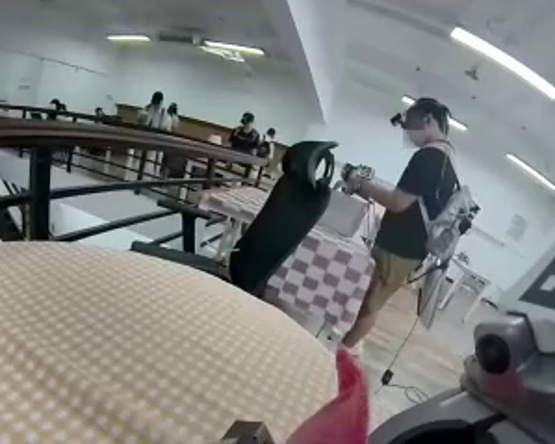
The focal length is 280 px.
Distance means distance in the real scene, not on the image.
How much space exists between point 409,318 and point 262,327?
3.64 m

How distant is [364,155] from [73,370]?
26.846ft

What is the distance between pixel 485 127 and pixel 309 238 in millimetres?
7424

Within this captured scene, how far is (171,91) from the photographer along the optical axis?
7.33m

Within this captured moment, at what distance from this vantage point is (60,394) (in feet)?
0.71

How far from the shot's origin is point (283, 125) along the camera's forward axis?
769.4cm

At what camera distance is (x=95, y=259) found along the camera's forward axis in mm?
525

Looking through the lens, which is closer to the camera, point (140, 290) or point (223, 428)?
point (223, 428)

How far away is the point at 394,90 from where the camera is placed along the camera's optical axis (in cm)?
730.7

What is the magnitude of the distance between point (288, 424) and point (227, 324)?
0.22 m

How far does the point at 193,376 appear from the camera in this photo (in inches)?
12.69

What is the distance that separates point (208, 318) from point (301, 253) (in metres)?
1.20

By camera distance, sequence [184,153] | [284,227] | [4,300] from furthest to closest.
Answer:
[184,153], [284,227], [4,300]

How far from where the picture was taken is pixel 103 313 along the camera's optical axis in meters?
0.38

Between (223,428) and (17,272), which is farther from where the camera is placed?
(17,272)

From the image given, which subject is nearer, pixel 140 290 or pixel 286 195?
pixel 140 290

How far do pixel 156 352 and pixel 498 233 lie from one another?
27.489 ft

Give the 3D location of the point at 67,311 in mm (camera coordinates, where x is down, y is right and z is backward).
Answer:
(121, -328, -352)

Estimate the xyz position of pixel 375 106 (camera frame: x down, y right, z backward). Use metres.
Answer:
(-3.178, 2.620, -7.575)

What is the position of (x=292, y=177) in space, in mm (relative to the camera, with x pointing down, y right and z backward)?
(-182, 60, -1171)

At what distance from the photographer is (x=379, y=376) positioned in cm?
206.9

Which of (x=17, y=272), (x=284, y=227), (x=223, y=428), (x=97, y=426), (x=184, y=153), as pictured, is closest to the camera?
(x=97, y=426)

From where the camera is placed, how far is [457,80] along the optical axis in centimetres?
555.4
